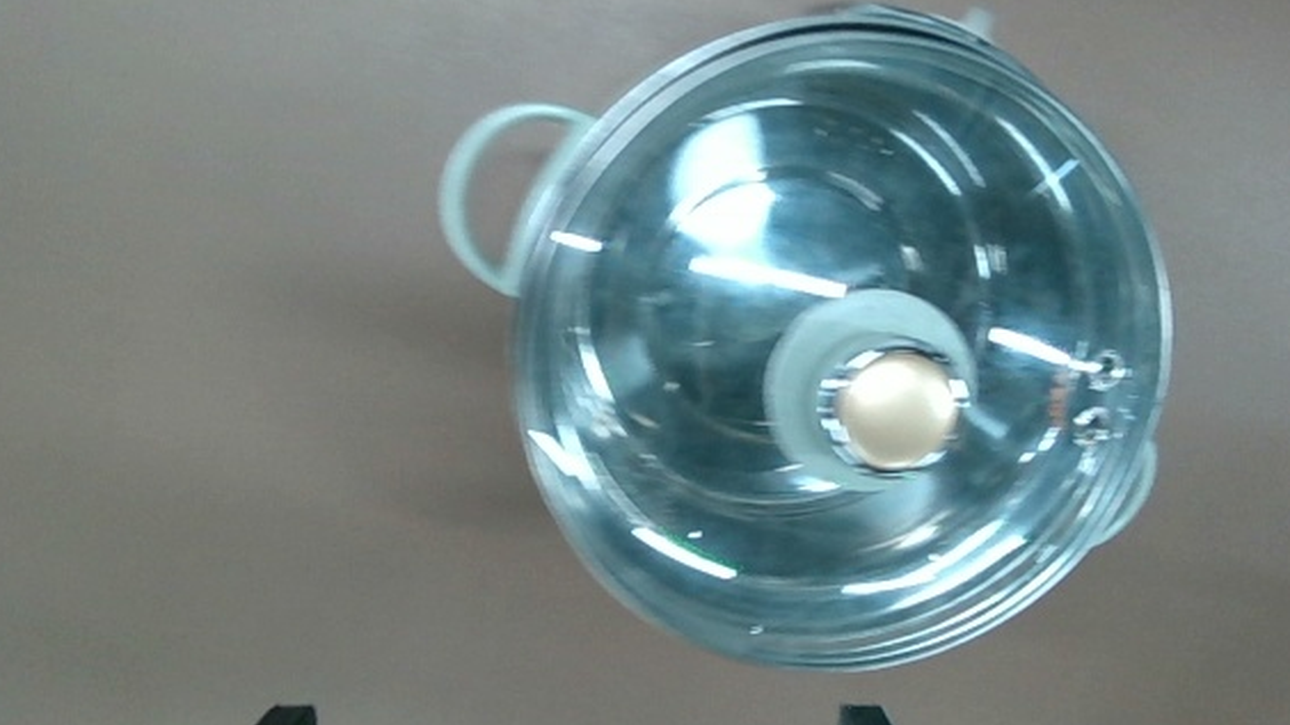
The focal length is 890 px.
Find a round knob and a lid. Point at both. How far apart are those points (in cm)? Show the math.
Round knob: at (895, 408), depth: about 27.3 cm
Lid: at (845, 309), depth: about 29.7 cm
Gap in the image plane: about 3.4 cm
Depth gap = 29.7 - 27.3 = 2.4 cm
Distance = sqrt(gap in the image plane^2 + depth gap^2) = sqrt(3.4^2 + 2.4^2) = 4.2 cm
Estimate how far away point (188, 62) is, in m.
0.415
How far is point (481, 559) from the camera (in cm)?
48.9
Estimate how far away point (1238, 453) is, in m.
0.499
